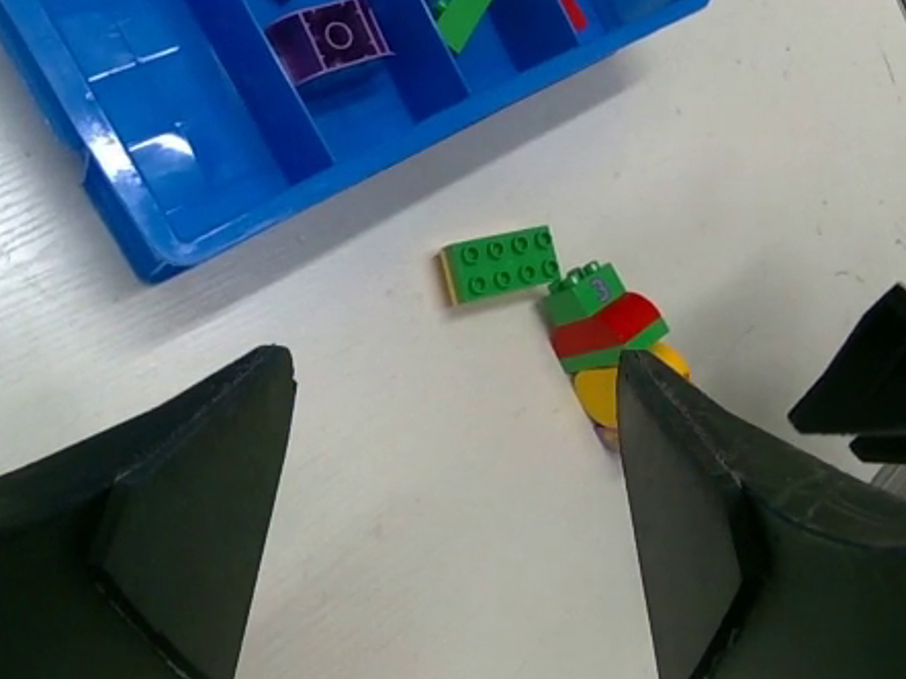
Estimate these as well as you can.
Taking x to grow rightward, would the offset dx = x_centre - x_object for the blue tray located at (148, 197) be positive or negative?
A) negative
B) positive
B
For the shortest reach from an image edge to the blue tray located at (148, 197), should the arm enter from the left or right edge?
A) left
B) right
A
